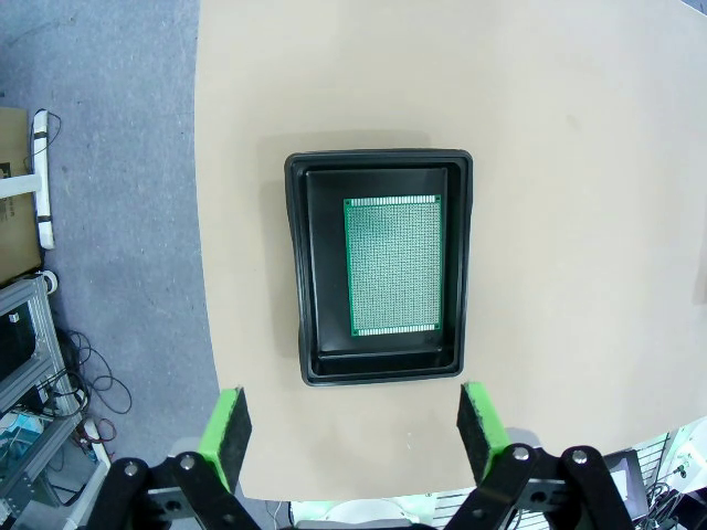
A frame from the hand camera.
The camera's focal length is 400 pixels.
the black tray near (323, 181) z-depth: 30.6 cm
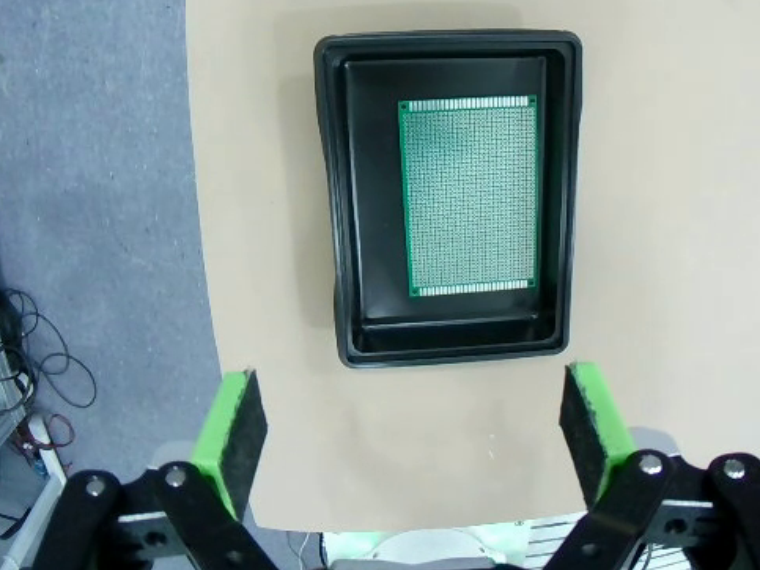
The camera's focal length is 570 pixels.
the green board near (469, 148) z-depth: 32.1 cm
